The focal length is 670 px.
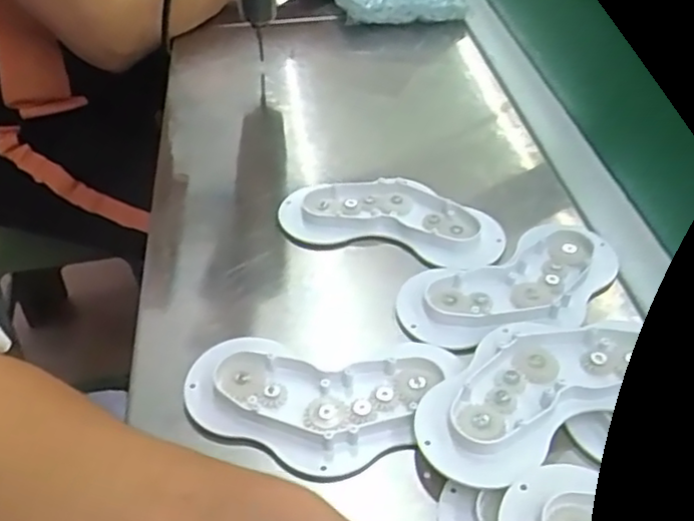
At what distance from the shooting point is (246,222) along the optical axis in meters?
0.465

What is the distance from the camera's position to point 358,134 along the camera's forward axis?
0.889 m

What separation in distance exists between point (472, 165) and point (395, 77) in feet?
0.809

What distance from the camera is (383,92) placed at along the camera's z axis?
785 mm

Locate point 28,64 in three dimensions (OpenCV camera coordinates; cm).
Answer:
(-33.7, -20.7, 70.5)

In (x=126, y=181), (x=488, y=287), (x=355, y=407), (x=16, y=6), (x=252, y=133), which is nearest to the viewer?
(x=355, y=407)

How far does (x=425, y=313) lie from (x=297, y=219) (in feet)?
0.385

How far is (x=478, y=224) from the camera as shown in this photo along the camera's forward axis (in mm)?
434

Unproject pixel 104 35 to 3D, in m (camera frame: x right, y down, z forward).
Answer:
(-0.227, -0.211, 0.625)

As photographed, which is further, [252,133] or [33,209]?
[33,209]

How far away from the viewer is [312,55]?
733 mm

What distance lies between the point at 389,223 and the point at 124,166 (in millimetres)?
412

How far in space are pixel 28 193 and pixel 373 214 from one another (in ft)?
1.666

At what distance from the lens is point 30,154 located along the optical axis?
2.485 ft

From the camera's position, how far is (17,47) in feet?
2.260

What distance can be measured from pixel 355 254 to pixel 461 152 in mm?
537

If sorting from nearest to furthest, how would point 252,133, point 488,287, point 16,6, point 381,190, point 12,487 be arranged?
point 12,487 → point 488,287 → point 381,190 → point 252,133 → point 16,6

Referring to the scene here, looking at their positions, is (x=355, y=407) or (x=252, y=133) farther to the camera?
(x=252, y=133)

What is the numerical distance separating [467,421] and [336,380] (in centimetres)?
7.2

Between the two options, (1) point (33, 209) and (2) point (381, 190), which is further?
(1) point (33, 209)

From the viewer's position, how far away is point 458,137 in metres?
0.903

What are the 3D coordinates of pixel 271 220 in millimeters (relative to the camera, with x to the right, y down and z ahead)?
(-52, -27, 456)

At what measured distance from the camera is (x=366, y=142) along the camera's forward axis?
2.964 ft
